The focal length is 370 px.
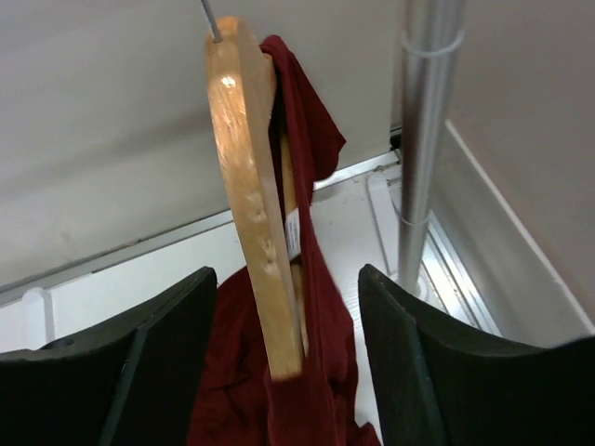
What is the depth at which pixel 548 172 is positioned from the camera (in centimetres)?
29.8

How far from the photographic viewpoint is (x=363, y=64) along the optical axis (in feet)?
1.50

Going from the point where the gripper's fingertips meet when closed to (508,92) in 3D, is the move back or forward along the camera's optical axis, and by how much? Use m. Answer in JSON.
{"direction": "forward", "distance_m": 0.163}

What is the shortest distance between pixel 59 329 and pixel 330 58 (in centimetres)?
55.6

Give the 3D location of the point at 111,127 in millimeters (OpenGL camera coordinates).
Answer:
(-221, 115, -428)

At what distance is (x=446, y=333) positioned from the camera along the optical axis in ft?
0.26

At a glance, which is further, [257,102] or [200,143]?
[200,143]

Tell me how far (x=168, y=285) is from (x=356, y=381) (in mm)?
309

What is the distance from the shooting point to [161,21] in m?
0.35

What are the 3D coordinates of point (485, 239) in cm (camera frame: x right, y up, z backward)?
(22.4, -1.6, -43.8)

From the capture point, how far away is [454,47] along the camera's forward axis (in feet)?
0.42

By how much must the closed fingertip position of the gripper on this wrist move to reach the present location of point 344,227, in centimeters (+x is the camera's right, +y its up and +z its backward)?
(7.3, 1.7, -40.6)

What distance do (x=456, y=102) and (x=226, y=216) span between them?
378 millimetres

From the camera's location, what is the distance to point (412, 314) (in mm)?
92

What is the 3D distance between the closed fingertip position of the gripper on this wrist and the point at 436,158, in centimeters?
9.8

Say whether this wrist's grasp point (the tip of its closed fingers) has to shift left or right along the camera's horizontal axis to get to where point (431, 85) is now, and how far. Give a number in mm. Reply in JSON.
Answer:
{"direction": "right", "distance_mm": 57}

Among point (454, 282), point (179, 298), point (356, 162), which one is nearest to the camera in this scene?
point (179, 298)

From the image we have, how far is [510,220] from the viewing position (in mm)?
373

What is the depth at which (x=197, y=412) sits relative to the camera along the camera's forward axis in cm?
46.6

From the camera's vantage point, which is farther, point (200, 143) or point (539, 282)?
point (200, 143)

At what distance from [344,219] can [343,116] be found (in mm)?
151

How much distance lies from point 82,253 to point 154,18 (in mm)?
424

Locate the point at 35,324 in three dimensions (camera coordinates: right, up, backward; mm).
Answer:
(-397, -149, -546)

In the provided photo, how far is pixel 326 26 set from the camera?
1.316 ft

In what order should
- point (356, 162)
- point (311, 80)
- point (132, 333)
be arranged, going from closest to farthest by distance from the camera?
1. point (132, 333)
2. point (311, 80)
3. point (356, 162)

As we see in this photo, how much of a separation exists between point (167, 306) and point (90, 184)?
467mm

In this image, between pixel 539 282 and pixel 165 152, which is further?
pixel 165 152
